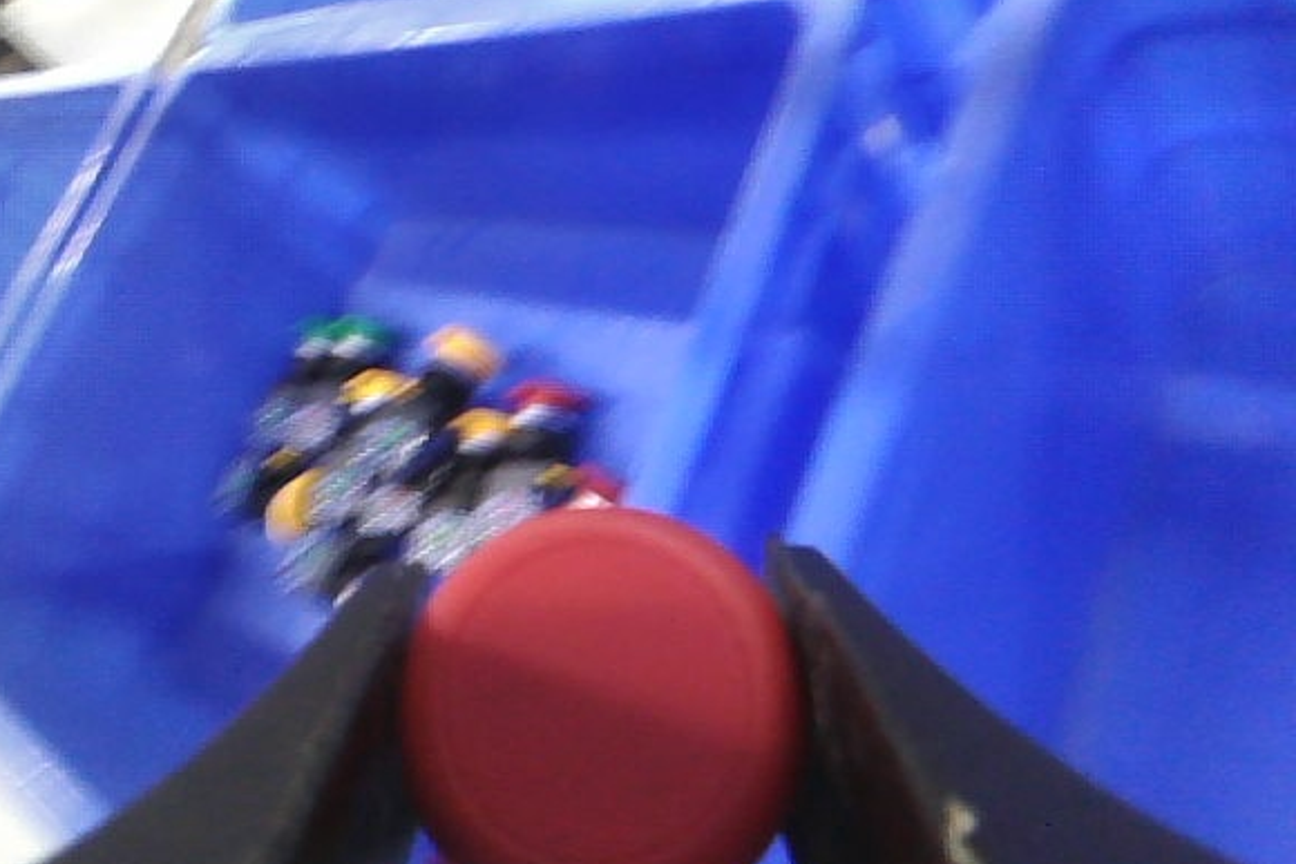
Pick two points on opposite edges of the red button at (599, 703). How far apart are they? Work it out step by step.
Actual size ≈ 3.5 cm
Endpoints: (405, 703), (798, 703)
Size in pixels = 798 − 405 = 393 px
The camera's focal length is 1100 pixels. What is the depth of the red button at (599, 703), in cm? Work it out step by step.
Distance = focal length × actual size ÷ size in pixels = 1100 × 3.5 ÷ 393 = 9.8 cm
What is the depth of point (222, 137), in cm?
62.3
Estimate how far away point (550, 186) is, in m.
0.552
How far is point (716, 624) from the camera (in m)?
0.101
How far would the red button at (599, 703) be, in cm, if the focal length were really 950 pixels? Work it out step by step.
Distance = focal length × actual size ÷ size in pixels = 950 × 3.5 ÷ 393 = 8.5 cm
